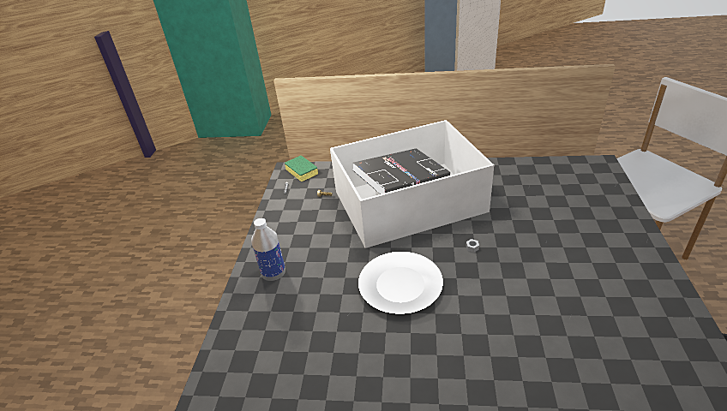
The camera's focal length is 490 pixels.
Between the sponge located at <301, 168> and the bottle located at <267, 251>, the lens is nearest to the bottle.
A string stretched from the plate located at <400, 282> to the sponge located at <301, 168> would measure 0.6 metres.
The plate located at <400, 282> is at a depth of 1.3 metres.
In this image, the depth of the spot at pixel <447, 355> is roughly 1.1 metres.
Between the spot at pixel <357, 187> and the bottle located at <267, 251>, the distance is 0.5 metres.
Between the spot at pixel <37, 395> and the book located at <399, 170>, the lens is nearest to the book located at <399, 170>.
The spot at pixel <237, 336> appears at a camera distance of 1.2 metres.
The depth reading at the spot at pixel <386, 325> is 1.2 metres.
